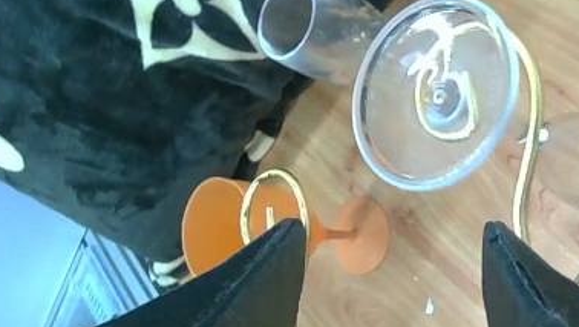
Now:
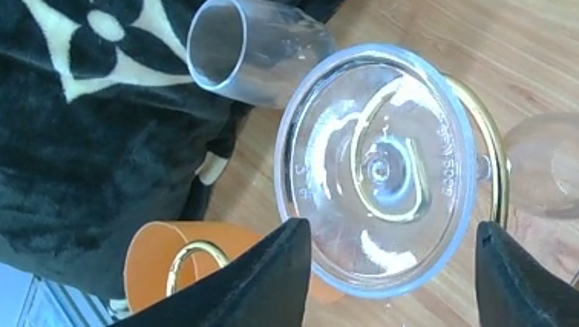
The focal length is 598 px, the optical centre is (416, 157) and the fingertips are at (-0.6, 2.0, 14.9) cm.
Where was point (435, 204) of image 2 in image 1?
[483, 125]
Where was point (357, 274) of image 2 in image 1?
[416, 179]
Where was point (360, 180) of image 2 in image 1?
[421, 107]
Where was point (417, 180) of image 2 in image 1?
[470, 105]
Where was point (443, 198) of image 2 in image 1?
[489, 119]
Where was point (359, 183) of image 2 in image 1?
[420, 109]
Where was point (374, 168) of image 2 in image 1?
[434, 95]
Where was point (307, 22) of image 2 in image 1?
[367, 8]
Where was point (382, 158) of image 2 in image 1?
[441, 88]
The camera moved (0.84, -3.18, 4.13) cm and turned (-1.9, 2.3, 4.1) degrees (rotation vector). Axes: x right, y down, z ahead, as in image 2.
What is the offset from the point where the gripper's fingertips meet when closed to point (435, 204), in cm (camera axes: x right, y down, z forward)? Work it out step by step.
In image 1: (483, 125)
Lens distortion: small
Without the rotation = (483, 125) rotated by (1.9, -2.3, -4.1) degrees = (456, 101)
Shift in y = 101 - 204 = -103 px
Pixels from centre = 101 - 157 = -56 px
Depth = (focal length * move down - pixels from centre * move ahead) / shift = (598 * (-3.18) - (-56) * 4.13) / (-103) = (-1901.64 - (-231.28)) / (-103) = -1670.36 / (-103) = 16.2 cm
Right of the camera = (x - centre x) * depth / focal length = (435 - 416) * 16.2 / 598 = 0.5 cm
Down from the camera = (y - centre y) * depth / focal length = (204 - 157) * 16.2 / 598 = 1.3 cm
Offset = (right, down, depth) - fingertips = (0.5, 1.3, 16.2) - (-0.6, 2.0, 14.9) = (1.1, -0.7, 1.3) cm
Between the fingers? maybe
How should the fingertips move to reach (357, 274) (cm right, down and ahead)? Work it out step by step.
In image 1: (416, 179)
Lens distortion: small
Without the rotation = (416, 179) rotated by (1.9, -2.3, -4.1) degrees = (393, 160)
Shift in y = 160 - 274 = -114 px
Pixels from centre = 160 - 157 = 3 px
Depth = (focal length * move down - pixels from centre * move ahead) / shift = (598 * (-3.18) - 3 * 4.13) / (-114) = (-1901.64 - 12.39) / (-114) = -1914.03 / (-114) = 16.8 cm
Right of the camera = (x - centre x) * depth / focal length = (357 - 416) * 16.8 / 598 = -1.7 cm
Down from the camera = (y - centre y) * depth / focal length = (274 - 157) * 16.8 / 598 = 3.3 cm
Offset = (right, down, depth) - fingertips = (-1.7, 3.3, 16.8) - (-0.6, 2.0, 14.9) = (-1.1, 1.3, 1.9) cm
Between the fingers? no
